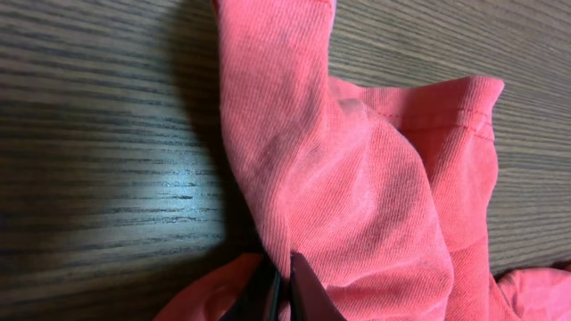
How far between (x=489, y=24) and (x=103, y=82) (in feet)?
0.673

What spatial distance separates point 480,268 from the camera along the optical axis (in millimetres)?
141

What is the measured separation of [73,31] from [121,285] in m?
0.073

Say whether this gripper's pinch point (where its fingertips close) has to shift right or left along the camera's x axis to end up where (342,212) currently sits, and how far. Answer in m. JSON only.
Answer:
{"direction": "right", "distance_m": 0.020}

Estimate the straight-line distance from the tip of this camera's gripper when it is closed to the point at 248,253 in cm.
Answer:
1.3

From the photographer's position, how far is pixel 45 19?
0.076 m

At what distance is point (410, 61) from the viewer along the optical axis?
140mm

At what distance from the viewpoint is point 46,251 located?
76mm

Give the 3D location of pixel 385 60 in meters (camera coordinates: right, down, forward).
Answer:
(0.046, -0.047, 0.133)

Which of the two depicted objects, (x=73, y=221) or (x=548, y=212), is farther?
(x=548, y=212)

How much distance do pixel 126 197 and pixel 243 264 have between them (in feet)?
0.137

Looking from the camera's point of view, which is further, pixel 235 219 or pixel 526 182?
pixel 526 182

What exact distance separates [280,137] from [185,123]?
0.103 feet

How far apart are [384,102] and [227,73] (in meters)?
0.071

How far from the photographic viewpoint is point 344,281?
104 millimetres

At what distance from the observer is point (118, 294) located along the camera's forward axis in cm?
8.4

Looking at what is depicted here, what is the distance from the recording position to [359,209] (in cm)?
10.4

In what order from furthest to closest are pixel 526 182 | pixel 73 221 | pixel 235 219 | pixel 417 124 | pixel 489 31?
pixel 526 182, pixel 489 31, pixel 417 124, pixel 235 219, pixel 73 221

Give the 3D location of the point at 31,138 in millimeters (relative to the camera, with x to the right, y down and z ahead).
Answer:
(-66, -6, 74)

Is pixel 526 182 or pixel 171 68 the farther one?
pixel 526 182

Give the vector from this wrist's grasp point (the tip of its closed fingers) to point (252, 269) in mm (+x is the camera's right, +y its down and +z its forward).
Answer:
(-10, 2, -1)

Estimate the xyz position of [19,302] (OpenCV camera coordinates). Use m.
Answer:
(-0.068, 0.036, 0.074)

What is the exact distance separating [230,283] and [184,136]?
0.048 m

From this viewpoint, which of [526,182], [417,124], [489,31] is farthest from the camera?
[526,182]

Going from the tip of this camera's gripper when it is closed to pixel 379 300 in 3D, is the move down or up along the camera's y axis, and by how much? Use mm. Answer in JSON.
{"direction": "down", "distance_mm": 19}

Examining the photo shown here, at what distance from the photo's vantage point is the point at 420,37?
0.144m

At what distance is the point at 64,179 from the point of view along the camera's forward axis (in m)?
0.078
